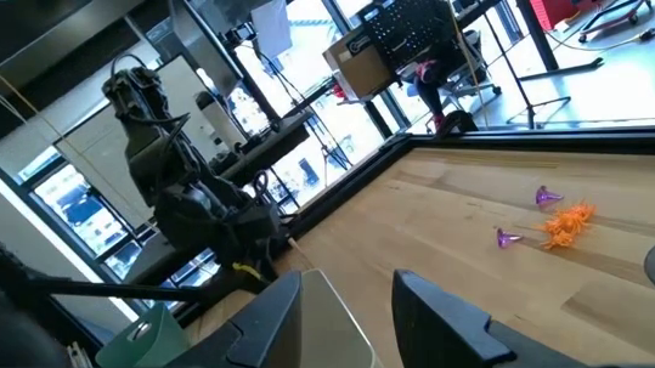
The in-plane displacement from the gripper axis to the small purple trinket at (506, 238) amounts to 17.8 centimetres to the right and 9.9 centimetres down.
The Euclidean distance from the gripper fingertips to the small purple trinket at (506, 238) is 33.3 centimetres.
